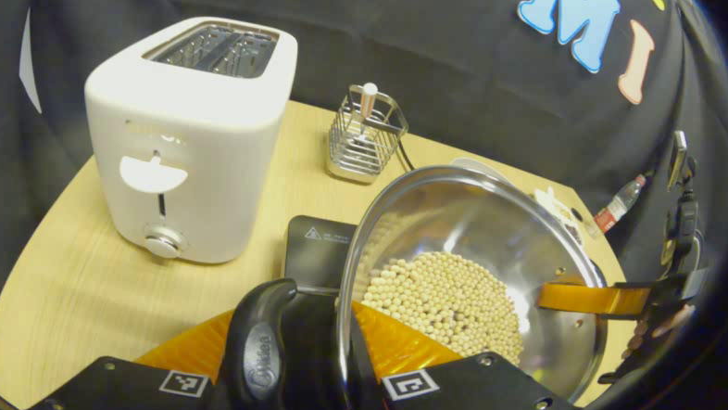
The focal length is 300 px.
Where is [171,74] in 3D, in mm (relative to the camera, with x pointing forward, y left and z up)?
(129, 110, 85)

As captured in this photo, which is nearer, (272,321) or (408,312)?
(272,321)

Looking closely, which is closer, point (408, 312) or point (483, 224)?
point (408, 312)

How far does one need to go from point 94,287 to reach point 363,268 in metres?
0.22

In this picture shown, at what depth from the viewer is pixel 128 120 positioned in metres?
0.12

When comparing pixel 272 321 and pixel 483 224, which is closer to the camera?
pixel 272 321

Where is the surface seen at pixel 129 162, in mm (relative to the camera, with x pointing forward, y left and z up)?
(135, 139, 24)

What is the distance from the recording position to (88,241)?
18.2 centimetres

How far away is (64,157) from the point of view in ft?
1.28

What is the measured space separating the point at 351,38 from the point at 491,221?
0.41 meters

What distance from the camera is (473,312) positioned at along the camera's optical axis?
25.0 cm

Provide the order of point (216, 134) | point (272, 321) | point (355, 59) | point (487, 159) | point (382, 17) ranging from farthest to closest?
1. point (487, 159)
2. point (355, 59)
3. point (382, 17)
4. point (216, 134)
5. point (272, 321)

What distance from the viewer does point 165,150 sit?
0.449 feet

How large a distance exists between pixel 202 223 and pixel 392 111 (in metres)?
0.34

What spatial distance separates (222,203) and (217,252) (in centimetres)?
7.1

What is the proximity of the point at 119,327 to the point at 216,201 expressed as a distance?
0.15 m

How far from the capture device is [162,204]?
168 mm

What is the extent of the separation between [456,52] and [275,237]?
0.52 metres

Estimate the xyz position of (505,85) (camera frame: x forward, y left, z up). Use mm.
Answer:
(586, -348, 291)

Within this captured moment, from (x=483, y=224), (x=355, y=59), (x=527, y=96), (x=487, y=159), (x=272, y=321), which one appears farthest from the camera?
(x=487, y=159)

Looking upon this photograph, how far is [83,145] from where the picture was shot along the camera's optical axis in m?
0.42

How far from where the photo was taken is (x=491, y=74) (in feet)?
1.83

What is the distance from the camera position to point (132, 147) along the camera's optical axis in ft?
0.43
